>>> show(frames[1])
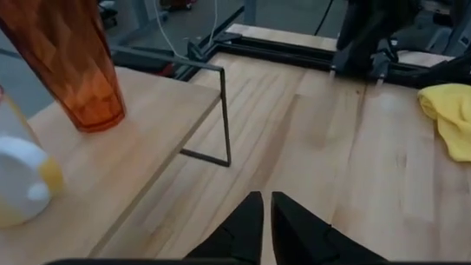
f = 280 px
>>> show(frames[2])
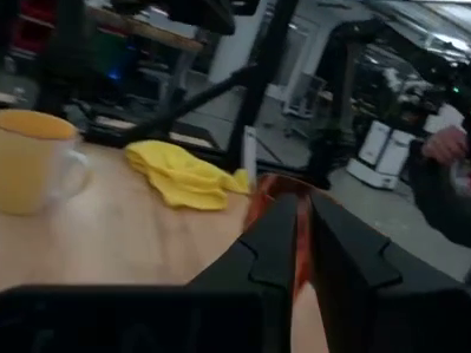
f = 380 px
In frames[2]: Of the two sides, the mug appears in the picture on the left.
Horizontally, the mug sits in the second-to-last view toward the left.
